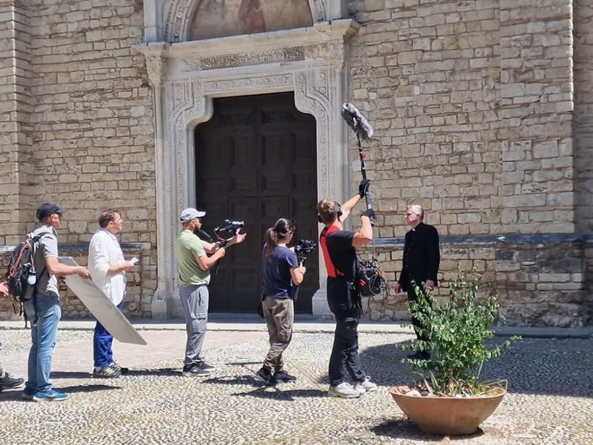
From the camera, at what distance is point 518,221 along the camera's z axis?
10.6 metres

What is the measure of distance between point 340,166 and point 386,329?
2.55 metres

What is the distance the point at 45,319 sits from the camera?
6.54m

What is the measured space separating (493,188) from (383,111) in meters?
1.85

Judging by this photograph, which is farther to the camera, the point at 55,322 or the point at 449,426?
the point at 55,322

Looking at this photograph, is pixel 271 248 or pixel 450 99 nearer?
pixel 271 248

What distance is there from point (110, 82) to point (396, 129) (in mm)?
4606

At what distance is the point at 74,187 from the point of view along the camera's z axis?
12996mm

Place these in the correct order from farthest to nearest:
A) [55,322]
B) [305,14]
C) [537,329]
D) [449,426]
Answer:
1. [305,14]
2. [537,329]
3. [55,322]
4. [449,426]

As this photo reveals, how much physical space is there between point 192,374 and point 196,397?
96 centimetres

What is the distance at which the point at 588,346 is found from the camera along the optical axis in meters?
8.85

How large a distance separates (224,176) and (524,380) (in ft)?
21.9

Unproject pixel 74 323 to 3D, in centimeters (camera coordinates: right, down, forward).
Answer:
(-323, 146, 1195)

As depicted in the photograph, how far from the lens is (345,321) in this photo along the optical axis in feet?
20.7

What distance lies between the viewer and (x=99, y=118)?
12835 millimetres

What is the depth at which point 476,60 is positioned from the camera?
10.9 m

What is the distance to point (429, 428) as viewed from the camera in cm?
515

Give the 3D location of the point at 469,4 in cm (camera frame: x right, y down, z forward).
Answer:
(229, -289, 1093)

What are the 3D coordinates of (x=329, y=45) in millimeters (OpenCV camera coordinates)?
(465, -2478, 11535)

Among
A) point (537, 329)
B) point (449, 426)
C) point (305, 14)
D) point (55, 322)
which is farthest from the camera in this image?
point (305, 14)

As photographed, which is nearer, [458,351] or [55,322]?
[458,351]

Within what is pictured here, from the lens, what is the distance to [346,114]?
293 inches

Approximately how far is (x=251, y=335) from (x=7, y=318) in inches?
188
